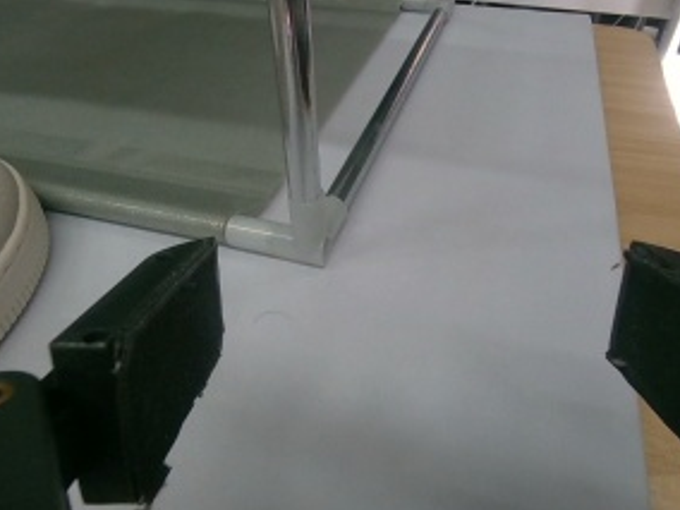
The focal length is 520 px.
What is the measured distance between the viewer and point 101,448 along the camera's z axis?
0.069 metres

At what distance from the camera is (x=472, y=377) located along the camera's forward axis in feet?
0.474

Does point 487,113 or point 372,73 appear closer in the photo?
point 487,113

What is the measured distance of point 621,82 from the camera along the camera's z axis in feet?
0.970

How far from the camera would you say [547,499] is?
0.120m

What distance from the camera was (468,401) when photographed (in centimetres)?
13.9

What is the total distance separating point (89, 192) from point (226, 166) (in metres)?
0.053

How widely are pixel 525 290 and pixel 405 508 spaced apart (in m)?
0.081

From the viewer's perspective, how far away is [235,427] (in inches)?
5.37

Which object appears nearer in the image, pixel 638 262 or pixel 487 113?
pixel 638 262

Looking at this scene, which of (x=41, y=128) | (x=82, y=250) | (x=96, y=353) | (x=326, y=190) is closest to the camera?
(x=96, y=353)

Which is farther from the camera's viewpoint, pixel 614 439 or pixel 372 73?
pixel 372 73

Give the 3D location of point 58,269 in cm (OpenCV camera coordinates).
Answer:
(-9.6, 0.5, 18.3)

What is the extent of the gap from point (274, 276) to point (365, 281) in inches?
1.21

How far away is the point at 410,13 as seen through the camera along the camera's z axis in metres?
0.369

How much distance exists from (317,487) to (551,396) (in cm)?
6.7

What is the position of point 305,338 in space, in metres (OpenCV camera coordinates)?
(-0.010, 0.025, 0.157)

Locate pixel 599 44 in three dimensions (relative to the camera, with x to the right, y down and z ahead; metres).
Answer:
(0.176, -0.142, 0.339)

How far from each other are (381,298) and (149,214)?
9.1cm

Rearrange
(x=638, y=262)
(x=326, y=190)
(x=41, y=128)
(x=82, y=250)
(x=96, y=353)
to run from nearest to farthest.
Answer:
1. (x=96, y=353)
2. (x=638, y=262)
3. (x=82, y=250)
4. (x=326, y=190)
5. (x=41, y=128)

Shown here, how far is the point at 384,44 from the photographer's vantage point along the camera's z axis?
32.4cm

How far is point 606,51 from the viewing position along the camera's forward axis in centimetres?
33.0

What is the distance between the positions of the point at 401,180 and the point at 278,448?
0.122 meters
